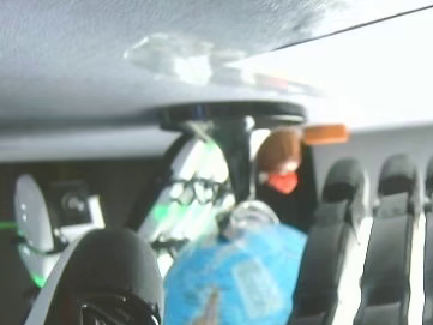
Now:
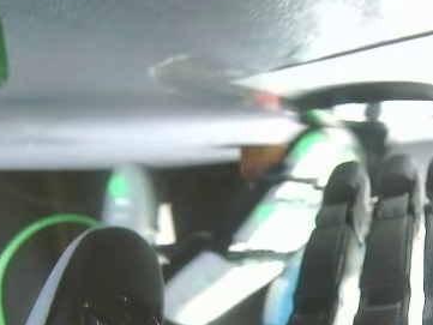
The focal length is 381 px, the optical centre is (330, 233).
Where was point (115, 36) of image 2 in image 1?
[67, 11]
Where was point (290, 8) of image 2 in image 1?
out of view
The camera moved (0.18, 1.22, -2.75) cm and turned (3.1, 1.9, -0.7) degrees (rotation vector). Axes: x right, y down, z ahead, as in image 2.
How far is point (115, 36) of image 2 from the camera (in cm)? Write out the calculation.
In image 1: (67, 11)
Lens distortion: too large to triangulate
Estimated depth ≈ 11.6 cm
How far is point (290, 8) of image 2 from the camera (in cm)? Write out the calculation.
In image 1: out of view, so can't triangulate
Estimated depth ≈ 10.4 cm
